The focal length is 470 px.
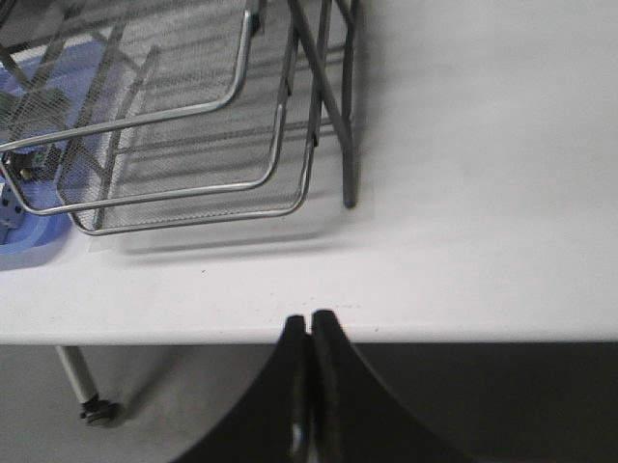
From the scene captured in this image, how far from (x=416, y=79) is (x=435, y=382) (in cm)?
75.4

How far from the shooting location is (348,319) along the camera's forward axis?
14.78 inches

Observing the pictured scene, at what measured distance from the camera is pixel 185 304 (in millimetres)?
438

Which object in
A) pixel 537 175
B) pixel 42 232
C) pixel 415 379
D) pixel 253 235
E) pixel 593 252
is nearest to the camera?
pixel 593 252

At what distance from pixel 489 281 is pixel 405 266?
2.47 inches

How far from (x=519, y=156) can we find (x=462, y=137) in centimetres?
5.0

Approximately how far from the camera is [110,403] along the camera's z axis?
130.4 cm

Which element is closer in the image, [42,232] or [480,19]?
[480,19]

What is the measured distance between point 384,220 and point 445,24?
0.229 metres

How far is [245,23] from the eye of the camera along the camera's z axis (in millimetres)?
286

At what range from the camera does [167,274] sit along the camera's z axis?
18.22 inches

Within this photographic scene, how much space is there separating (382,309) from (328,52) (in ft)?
0.934

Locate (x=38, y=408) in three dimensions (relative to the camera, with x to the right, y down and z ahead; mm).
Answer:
(-771, 542, 1380)

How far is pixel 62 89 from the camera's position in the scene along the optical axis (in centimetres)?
41.1

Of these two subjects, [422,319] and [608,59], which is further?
[608,59]

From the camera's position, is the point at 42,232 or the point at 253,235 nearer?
the point at 253,235

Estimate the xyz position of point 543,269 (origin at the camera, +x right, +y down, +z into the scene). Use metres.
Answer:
(0.169, 0.035, 0.340)

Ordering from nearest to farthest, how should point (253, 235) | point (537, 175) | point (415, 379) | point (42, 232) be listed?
point (537, 175), point (253, 235), point (42, 232), point (415, 379)

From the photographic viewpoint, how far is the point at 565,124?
0.387 m

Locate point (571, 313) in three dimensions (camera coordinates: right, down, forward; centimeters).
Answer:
(17.7, 6.3, 32.1)

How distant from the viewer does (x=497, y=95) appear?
424 millimetres

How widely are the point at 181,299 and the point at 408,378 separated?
0.745 meters

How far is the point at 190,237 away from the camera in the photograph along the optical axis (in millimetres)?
475
